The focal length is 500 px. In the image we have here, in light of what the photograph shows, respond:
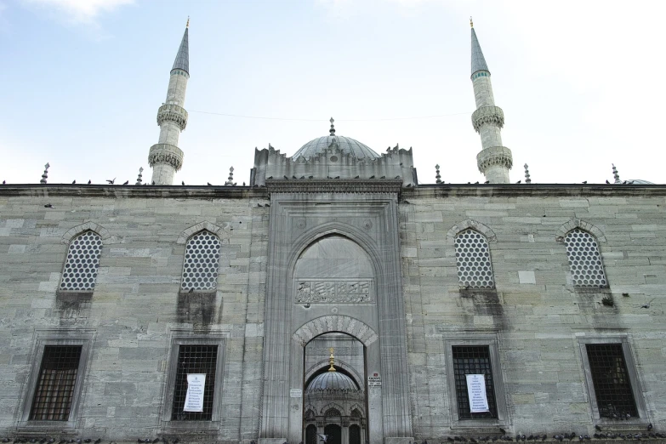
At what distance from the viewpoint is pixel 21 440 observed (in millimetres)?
10344

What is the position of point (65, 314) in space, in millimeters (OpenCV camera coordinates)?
(-6031, 2084, 11375)

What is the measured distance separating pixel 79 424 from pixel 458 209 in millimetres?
9677

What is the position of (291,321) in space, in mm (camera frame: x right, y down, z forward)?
(-922, 2193, 11148)

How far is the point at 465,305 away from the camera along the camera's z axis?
11.5 metres

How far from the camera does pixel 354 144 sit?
15.8 meters

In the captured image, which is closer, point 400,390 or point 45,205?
point 400,390

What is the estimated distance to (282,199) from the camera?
39.8ft

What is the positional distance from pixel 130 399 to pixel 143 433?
0.75m

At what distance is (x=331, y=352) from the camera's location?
18.7m

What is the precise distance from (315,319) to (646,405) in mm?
7333

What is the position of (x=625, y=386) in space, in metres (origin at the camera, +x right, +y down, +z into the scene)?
(6.43, 3.62, 11.07)

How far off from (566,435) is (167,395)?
842cm

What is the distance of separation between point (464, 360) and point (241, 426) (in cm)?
502

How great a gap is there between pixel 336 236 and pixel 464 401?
4625mm

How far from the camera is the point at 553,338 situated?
36.9 feet

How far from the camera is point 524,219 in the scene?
12383 millimetres

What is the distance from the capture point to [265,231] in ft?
39.6

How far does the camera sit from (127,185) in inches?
492
